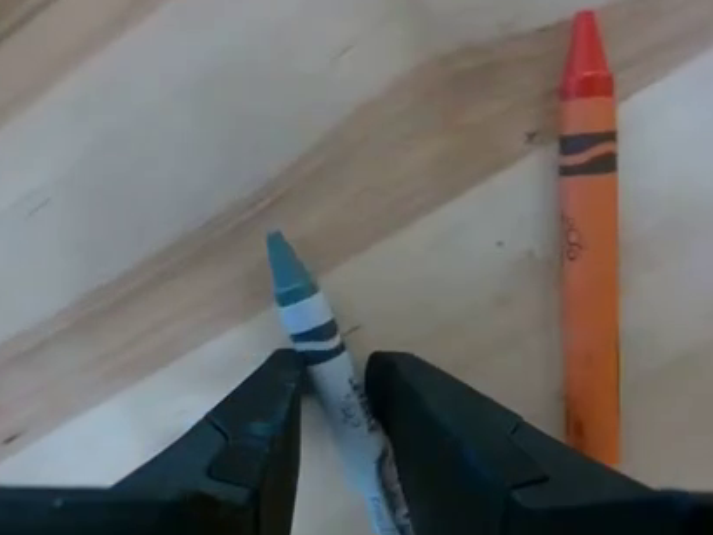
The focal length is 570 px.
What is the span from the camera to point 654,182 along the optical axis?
84 mm

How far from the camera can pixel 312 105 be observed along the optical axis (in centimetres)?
8.6

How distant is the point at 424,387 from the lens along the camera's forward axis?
86 mm

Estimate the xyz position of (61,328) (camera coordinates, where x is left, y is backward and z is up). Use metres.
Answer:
(0.053, -0.097, -0.011)

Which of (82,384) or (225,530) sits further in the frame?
(82,384)

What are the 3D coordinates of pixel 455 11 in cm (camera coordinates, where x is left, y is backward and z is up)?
(-1.4, -8.1, 3.6)

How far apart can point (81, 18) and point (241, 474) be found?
74 mm

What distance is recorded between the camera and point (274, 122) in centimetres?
8.7

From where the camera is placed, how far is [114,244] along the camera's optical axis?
93 mm

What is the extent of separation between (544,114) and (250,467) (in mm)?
62

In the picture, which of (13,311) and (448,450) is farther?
(13,311)

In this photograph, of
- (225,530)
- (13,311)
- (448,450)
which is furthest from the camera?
(13,311)

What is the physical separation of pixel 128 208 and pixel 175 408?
3.7cm

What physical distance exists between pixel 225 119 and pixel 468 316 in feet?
0.160

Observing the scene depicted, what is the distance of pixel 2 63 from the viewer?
8.8 centimetres

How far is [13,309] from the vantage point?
97 mm

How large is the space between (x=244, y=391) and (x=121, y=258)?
0.033 meters

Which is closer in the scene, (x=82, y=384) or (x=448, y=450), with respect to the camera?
(x=448, y=450)

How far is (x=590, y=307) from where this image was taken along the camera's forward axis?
85 millimetres

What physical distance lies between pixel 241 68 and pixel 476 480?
0.066 metres

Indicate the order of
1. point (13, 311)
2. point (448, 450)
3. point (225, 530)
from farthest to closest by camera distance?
point (13, 311) → point (448, 450) → point (225, 530)

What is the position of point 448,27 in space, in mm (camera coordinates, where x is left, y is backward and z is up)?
(-13, -82, 34)

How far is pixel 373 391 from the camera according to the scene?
9.8 centimetres
